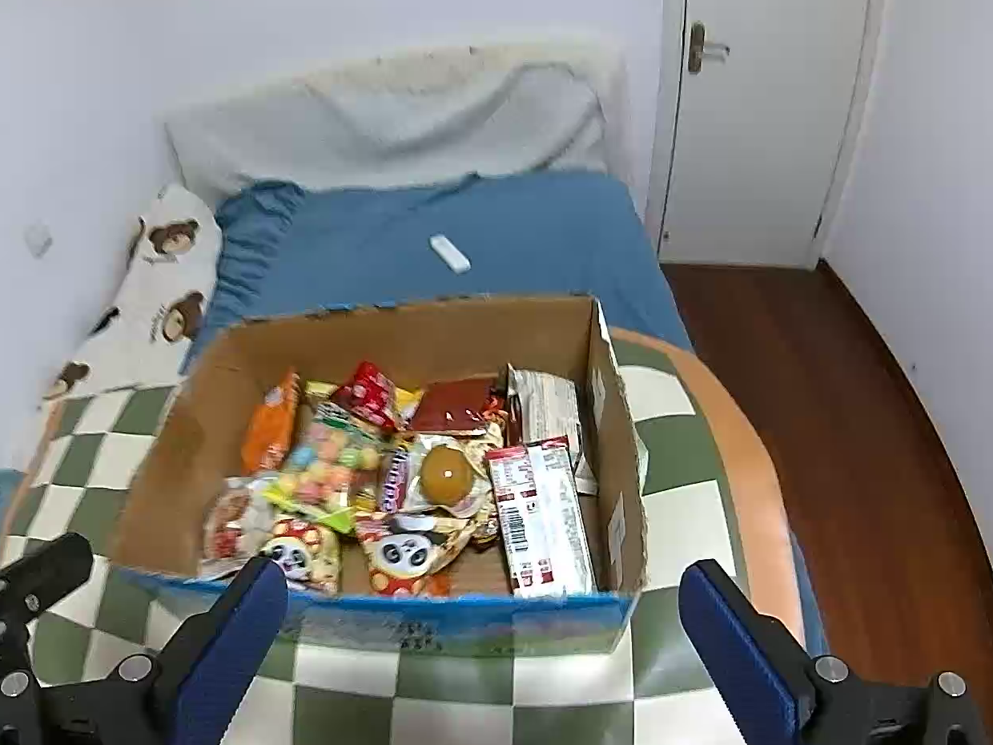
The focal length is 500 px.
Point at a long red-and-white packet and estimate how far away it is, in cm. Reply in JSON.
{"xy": [545, 521], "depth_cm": 30.9}
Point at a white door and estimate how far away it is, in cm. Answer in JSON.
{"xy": [765, 80], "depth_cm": 116.4}
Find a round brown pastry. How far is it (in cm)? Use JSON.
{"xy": [447, 474], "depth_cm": 31.8}
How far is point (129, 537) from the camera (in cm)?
26.3
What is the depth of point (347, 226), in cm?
127.1
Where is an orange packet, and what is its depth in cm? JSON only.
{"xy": [273, 424], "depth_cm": 38.0}
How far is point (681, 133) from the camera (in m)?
1.373
